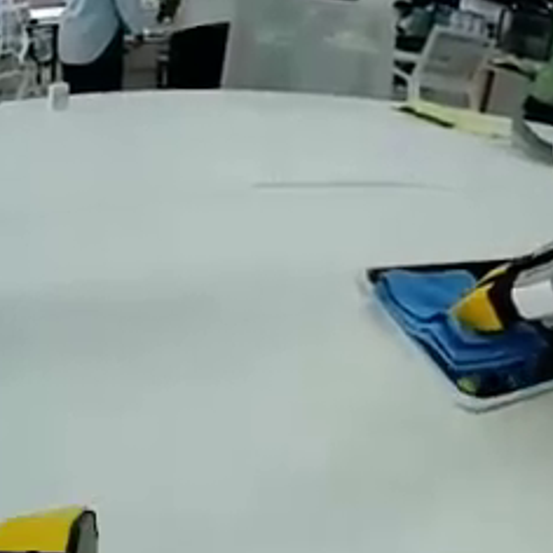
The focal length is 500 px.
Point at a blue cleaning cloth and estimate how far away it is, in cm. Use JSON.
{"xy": [415, 298], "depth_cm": 36.7}
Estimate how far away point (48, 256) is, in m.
0.37
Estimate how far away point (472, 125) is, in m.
1.10
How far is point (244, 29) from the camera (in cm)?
110.0
